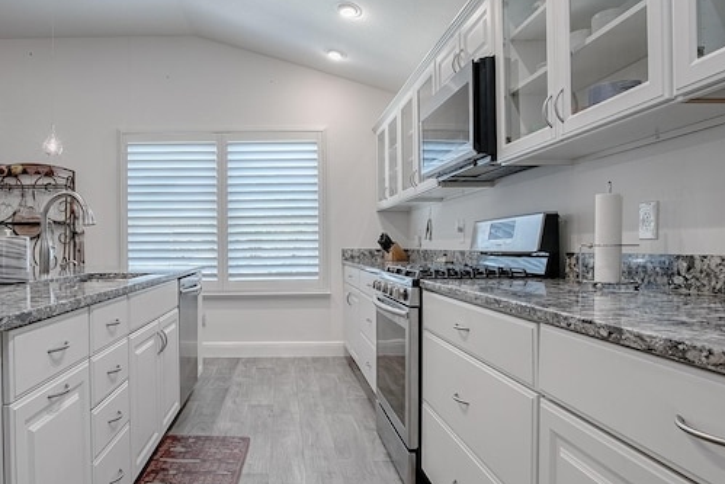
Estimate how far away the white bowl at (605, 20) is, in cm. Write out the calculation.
Opposite edges: (590, 31), (622, 9)
Physical size ≈ 11.3 cm
Apparent size = √((622 - 590)² + (31 - 9)²) = 39 px
Focal length ≈ 490 px
Distance from the camera = focal length · physical size / apparent size = 490 · 11.3 / 39 = 142.0 cm
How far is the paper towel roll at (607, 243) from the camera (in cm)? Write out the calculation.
Opposite edges: (609, 191), (606, 283)
Physical size ≈ 28.8 cm
Apparent size = √((609 - 606)² + (283 - 191)²) = 92 px
Distance from the camera = focal length · physical size / apparent size = 490 · 28.8 / 92 = 153.4 cm
